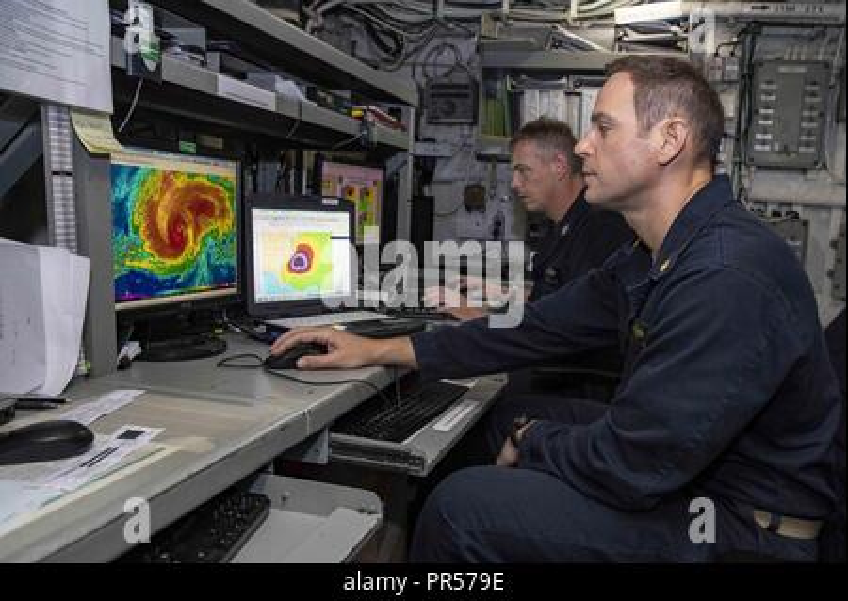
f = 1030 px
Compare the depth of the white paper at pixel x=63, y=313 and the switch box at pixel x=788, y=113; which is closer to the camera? The white paper is in front.
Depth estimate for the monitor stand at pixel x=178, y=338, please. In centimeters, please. About 230.3 cm.
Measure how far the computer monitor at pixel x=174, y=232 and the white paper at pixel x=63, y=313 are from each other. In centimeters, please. approx 39.3 cm
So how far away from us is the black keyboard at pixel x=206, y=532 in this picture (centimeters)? Maybe 166.3 cm.
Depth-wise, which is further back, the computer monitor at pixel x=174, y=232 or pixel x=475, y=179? The more distant is pixel x=475, y=179.
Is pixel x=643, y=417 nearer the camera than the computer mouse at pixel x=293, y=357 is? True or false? True
